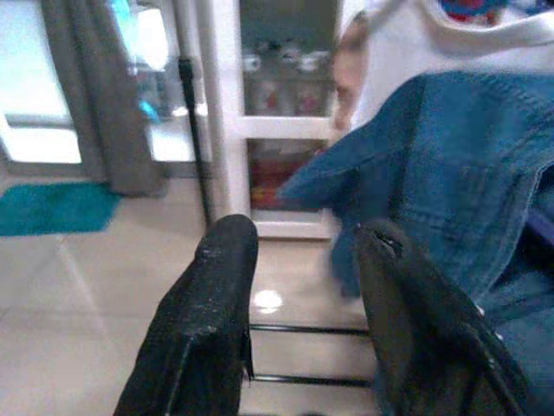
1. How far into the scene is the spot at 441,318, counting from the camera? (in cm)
Estimated at 6.1 cm.
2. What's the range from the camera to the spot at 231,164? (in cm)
Roughly 99.3 cm from the viewpoint.
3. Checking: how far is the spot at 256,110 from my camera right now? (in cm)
I'd estimate 93.0 cm.
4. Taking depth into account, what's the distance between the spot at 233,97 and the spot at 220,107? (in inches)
1.8 in or so.
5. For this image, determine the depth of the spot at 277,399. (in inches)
About 31.5 in from the camera.
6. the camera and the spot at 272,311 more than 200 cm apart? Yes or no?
No
